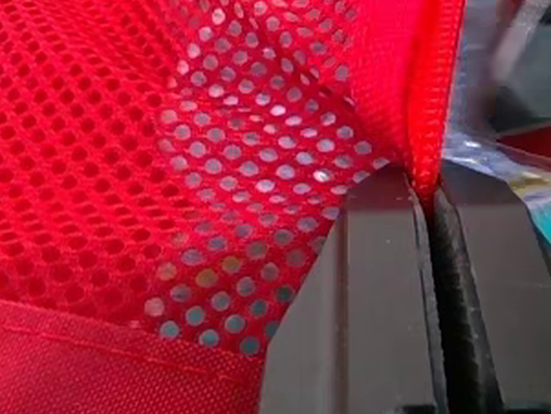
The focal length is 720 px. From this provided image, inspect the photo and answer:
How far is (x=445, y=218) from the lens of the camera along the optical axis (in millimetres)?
76

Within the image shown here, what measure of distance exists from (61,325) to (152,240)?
17 mm

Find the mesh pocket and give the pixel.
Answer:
[183, 96]

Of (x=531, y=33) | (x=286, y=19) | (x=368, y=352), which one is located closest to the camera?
(x=368, y=352)

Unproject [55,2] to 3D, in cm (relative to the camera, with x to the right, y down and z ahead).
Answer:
(-4.6, -4.3, 15.1)

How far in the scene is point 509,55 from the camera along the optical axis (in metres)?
0.103

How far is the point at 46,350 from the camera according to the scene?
10.0 centimetres

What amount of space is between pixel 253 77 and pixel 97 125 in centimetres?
2.8

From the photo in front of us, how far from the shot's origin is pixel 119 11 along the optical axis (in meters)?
0.145

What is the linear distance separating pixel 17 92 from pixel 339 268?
86mm

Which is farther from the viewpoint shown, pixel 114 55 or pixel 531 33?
pixel 114 55

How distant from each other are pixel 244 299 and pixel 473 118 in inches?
1.73

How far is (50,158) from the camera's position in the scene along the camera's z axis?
0.403 ft

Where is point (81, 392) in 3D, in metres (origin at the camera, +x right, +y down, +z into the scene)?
(-0.024, 0.023, 0.097)

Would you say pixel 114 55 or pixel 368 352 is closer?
pixel 368 352

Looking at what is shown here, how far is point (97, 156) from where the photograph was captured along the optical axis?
0.395ft

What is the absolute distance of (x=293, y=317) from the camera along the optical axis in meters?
0.068

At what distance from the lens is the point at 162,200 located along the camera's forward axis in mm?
114
